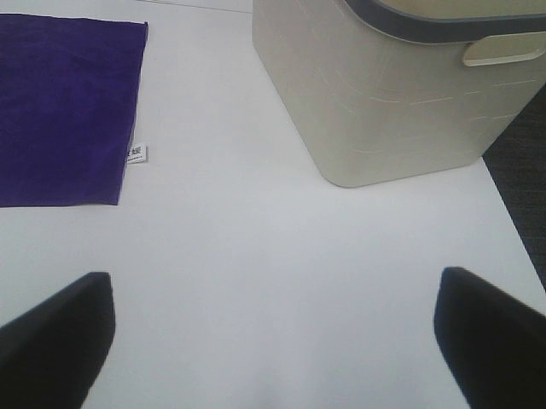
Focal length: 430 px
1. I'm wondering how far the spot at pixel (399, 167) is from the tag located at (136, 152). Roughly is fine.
11 in or so.
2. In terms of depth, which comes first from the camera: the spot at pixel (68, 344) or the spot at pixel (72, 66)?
The nearer one is the spot at pixel (68, 344).
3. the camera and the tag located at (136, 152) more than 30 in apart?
nope
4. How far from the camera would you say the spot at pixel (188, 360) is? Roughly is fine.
Close to 13 in.
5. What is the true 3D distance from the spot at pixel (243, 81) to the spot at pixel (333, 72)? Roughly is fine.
The distance is about 8 in.
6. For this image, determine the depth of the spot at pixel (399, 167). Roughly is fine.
Looks like 18 in.
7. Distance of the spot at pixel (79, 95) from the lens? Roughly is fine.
Close to 19 in.
